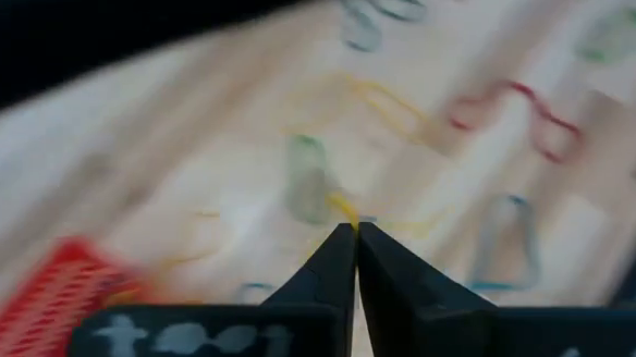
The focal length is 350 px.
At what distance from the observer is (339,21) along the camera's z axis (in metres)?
0.356

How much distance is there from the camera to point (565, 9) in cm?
34.0

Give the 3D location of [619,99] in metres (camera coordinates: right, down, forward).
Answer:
(0.265, -0.070, 0.300)

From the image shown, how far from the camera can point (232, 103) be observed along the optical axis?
0.329 metres

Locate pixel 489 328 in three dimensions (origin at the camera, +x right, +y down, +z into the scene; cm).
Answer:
(1.9, 1.6, 3.7)

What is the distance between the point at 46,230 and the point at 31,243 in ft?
0.048

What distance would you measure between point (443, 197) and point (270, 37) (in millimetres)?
229

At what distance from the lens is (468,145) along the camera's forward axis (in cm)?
29.5

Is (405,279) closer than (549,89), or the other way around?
(405,279)

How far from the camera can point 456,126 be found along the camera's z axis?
30.3 cm

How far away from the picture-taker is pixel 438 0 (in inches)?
14.03

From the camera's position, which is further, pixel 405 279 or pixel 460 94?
pixel 460 94

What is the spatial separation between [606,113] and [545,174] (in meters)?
0.085

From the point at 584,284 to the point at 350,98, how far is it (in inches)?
9.22

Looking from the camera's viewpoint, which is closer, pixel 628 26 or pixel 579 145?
pixel 579 145

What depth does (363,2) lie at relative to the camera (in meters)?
0.362

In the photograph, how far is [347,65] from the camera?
0.335 meters
